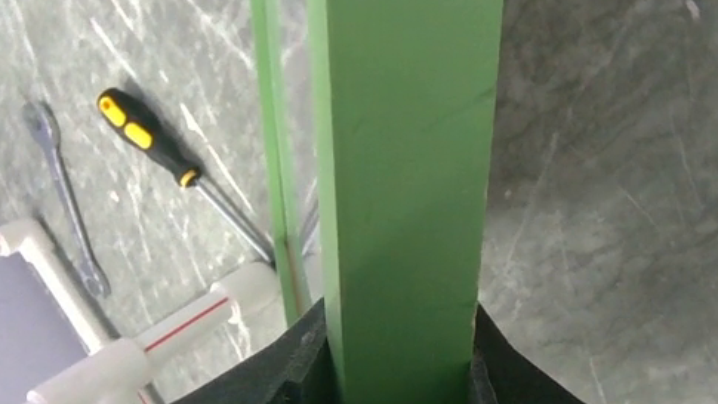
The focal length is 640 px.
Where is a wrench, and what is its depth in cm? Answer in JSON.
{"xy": [37, 116], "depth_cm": 62.7}
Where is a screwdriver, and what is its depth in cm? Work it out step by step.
Pixel: (133, 120)
Edge pixels: (105, 92), (271, 258)
Size in the image = sqrt((271 - 105)^2 + (258 - 92)^2) = 235 px
Actual size ≈ 18.3 cm
Depth = focal length * actual size / size in the image = 640 * 18.3 / 235 = 49.8 cm
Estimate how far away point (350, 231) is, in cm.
8.9
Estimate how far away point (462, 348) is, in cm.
10.1
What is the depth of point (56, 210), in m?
0.703
